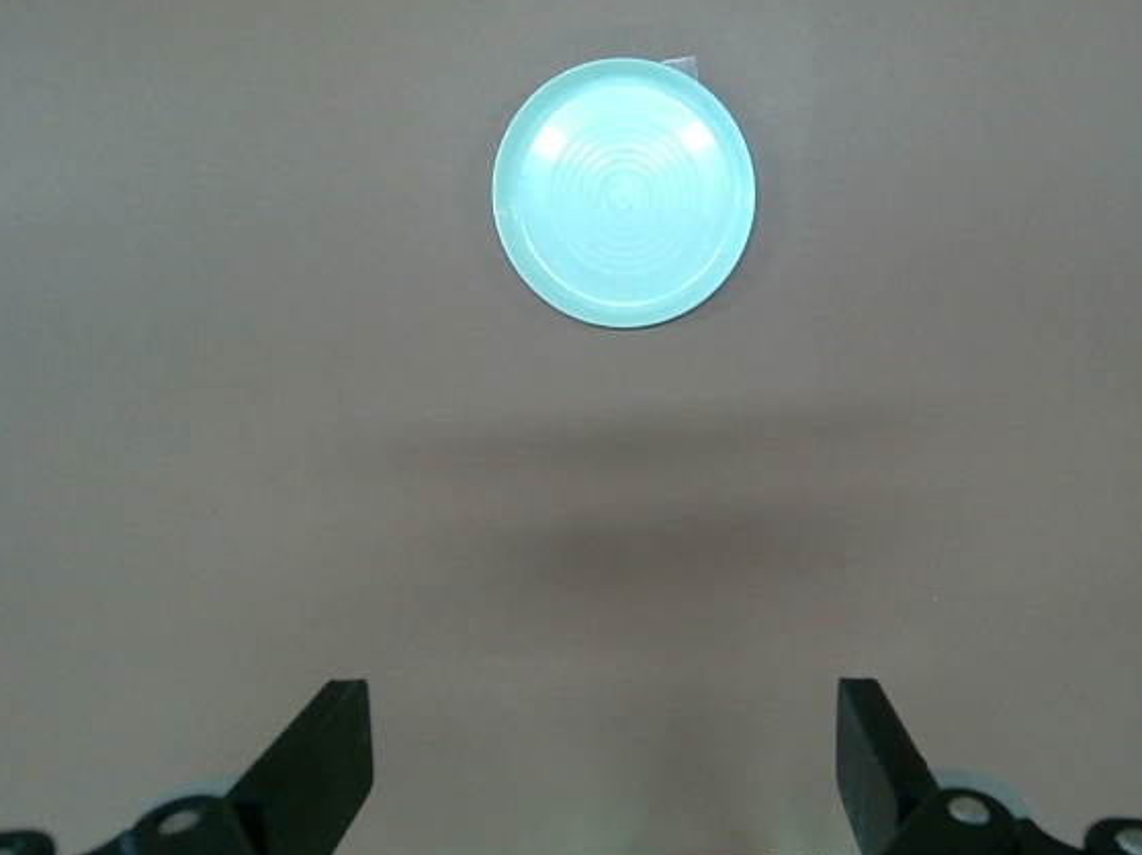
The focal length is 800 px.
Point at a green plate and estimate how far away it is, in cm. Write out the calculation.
Position in the image: (625, 193)
Edges: (624, 58), (624, 328)
Apparent size = 328 - 58 = 270 px
True size: about 18.6 cm
Depth = focal length * true size / apparent size = 800 * 18.6 / 270 = 55.1 cm
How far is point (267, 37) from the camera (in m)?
0.551
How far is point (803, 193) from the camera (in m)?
0.568
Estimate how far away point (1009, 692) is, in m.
0.639
